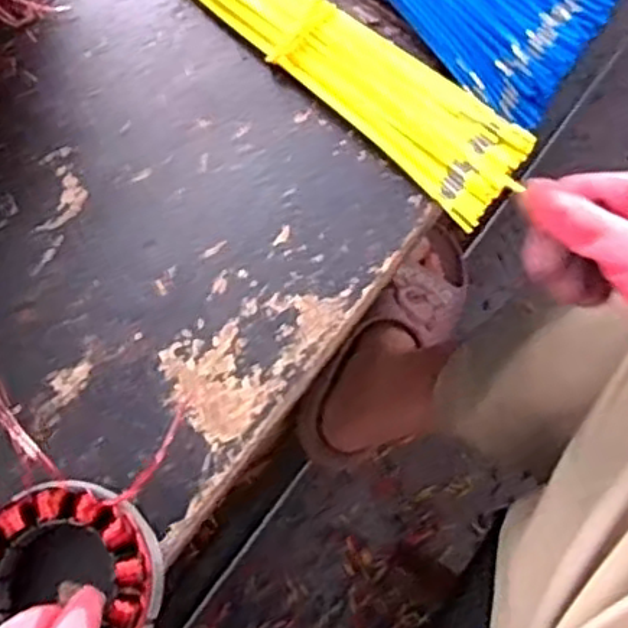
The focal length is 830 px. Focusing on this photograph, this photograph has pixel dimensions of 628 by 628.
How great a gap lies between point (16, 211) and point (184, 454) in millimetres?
164

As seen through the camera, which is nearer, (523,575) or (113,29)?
(113,29)

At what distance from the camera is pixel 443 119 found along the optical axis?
0.447m

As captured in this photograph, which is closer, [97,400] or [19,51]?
[97,400]

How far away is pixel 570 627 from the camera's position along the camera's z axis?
0.462 metres

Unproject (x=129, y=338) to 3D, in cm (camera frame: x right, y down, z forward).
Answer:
(-9.6, 1.3, 43.7)

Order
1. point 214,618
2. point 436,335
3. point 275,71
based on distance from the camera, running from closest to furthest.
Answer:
point 275,71
point 436,335
point 214,618

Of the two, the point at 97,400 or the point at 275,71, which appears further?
the point at 275,71

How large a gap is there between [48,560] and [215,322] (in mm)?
140

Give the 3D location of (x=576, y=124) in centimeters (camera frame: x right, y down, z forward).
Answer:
(32.8, -23.6, 102.8)

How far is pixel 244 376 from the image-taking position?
42.4 cm

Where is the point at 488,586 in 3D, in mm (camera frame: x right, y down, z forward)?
(117, 183, 559)

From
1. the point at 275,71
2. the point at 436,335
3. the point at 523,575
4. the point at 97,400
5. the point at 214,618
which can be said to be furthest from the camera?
the point at 214,618

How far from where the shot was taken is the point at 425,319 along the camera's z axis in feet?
2.543

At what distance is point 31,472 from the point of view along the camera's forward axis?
15.50 inches

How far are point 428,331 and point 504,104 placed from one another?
0.349m

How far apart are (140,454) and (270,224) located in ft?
0.447

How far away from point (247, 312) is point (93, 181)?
0.387ft

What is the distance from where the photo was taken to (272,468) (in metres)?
0.777

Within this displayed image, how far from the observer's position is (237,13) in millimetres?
468

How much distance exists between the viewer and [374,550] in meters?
0.943

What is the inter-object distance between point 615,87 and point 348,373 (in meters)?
0.561

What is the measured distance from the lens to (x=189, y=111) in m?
0.470
